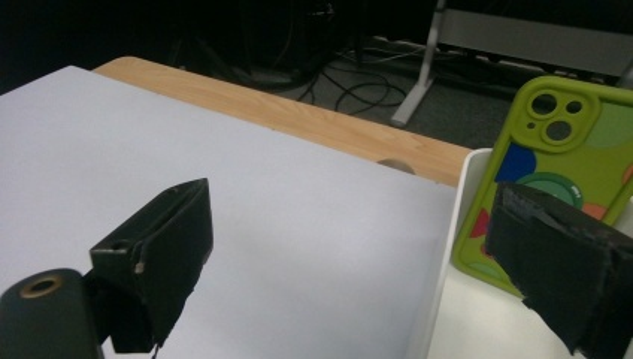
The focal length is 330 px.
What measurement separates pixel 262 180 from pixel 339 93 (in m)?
1.410

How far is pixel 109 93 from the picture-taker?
46.8cm

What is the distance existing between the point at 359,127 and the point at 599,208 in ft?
0.922

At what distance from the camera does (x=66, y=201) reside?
0.321 m

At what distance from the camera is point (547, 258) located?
7.2 centimetres

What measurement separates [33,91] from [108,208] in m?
0.307

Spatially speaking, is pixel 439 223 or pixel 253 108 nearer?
pixel 439 223

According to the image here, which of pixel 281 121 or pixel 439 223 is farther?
pixel 281 121

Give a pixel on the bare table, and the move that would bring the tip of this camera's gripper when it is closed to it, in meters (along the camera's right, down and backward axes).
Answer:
(299, 217), offset (-0.024, 0.027, -0.192)

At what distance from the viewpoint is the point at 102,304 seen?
0.062 metres

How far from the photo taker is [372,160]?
1.290ft

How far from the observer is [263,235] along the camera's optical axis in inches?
11.44

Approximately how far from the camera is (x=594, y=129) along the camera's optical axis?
0.603ft

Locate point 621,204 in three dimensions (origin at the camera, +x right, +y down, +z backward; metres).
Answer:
(0.182, 0.015, -0.191)

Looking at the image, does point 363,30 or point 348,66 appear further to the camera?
point 348,66

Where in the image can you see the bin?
(447, 275)

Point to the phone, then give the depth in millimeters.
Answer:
(557, 168), 199 millimeters

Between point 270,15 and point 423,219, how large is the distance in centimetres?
143.7

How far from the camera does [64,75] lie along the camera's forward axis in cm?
50.8

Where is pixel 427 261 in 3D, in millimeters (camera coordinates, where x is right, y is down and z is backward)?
(94, 68, -270)
